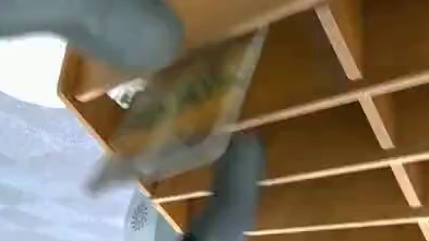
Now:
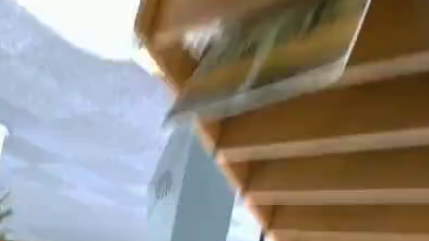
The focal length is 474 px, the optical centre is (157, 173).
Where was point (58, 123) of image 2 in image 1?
[31, 163]
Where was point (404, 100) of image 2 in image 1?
[312, 138]
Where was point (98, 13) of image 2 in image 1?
[33, 70]
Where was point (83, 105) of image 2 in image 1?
[54, 142]
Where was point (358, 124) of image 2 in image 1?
[275, 163]
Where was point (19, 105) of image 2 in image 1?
out of view
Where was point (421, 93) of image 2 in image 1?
[327, 130]
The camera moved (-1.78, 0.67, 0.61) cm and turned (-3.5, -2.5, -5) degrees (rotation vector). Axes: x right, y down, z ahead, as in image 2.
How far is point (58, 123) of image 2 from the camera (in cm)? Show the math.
Same point in image 1: (31, 163)
Lens distortion: small
Corrected for the turn = (31, 163) rotated by (3.5, 2.5, 5) degrees = (55, 124)
Disparity in x = 55 − 58 = -3 px, too small to triangulate
Estimated depth ≈ 268.4 cm
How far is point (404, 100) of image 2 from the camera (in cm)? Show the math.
Same point in image 1: (312, 138)
Lens distortion: small
Corrected for the turn = (312, 138) rotated by (3.5, 2.5, 5) degrees = (340, 123)
Disparity in x = 340 − 404 = -64 px
Pixels from centre = 340 − 157 = 183 px
Depth = (focal length × move right − pixels from centre × move ahead) ÷ disparity = (474 × (-1.78) − 183 × 0.61) ÷ (-64) = (-843.72 − 111.63) ÷ (-64) = -955.35 ÷ (-64) = 14.9 cm
